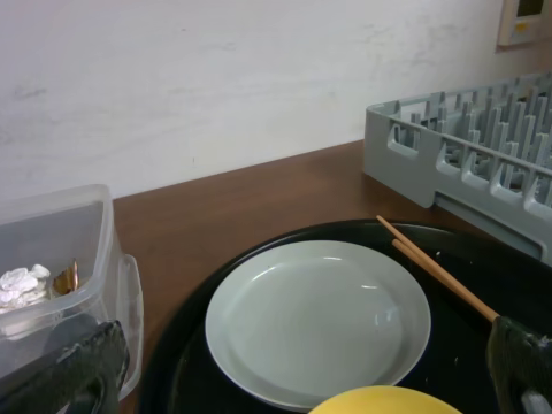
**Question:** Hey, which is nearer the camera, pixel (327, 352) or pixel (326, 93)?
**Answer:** pixel (327, 352)

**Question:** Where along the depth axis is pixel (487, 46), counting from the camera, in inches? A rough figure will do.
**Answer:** 30 inches

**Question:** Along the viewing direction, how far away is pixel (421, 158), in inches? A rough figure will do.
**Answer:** 18 inches

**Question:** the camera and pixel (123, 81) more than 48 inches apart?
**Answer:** nope

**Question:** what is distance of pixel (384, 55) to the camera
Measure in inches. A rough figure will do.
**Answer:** 27 inches

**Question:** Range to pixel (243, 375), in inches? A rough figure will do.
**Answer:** 11 inches

